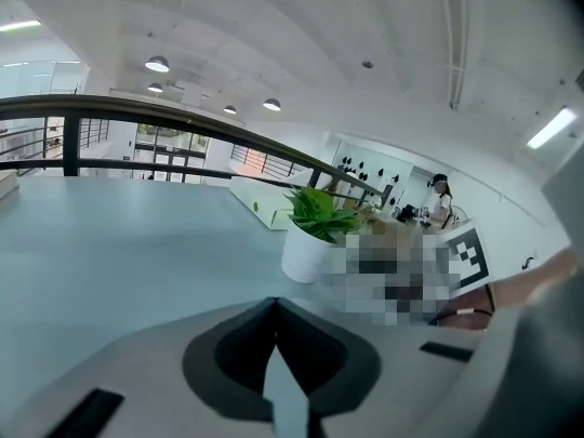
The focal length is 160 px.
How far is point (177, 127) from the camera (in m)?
0.53
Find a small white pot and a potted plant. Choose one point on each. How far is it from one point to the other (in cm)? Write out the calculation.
Small white pot: pixel (304, 251), depth ≈ 24.8 cm
Potted plant: pixel (316, 225), depth ≈ 25.7 cm
Difference in the image plane ≈ 4.5 cm
Depth difference = 25.7 − 24.8 = 0.9 cm
Straight-line distance = √(difference in the image plane² + depth difference²) = √(4.5² + 0.9²) = 4.6 cm
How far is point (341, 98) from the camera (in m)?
3.60
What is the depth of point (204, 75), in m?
4.32
